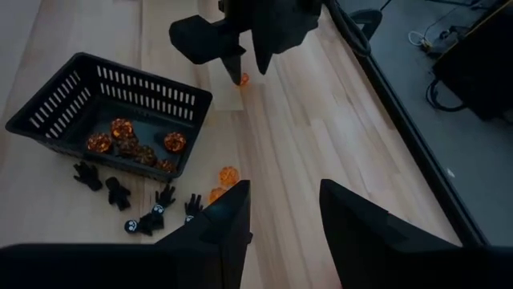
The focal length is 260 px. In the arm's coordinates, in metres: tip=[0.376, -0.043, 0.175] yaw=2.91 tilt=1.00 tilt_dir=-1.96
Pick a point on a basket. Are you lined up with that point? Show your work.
Basket: at (97, 91)
Spot straight below the gripper: (225, 270)
Offset right in the image ≈ -0.172 m
Offset up in the image ≈ 0.183 m
Image right, in the arm's axes = (cos(yaw), sin(yaw)) = (cos(2.91), sin(2.91)) = (-0.973, 0.230)
Image up, in the arm's axes = (-sin(yaw), cos(yaw)) = (-0.230, -0.973)
Move = offset right × image right + offset up × image up = -0.172 × (-0.973, 0.230) + 0.183 × (-0.230, -0.973) = (0.125, -0.218) m
Target = tip + move = (0.376, -0.043) + (0.125, -0.218) = (0.501, -0.261) m
Distance to move = √(0.125² + (-0.218)²) = 0.251 m
Lined up (within 0.02 m)? 0.251 ≥ 0.02, so no
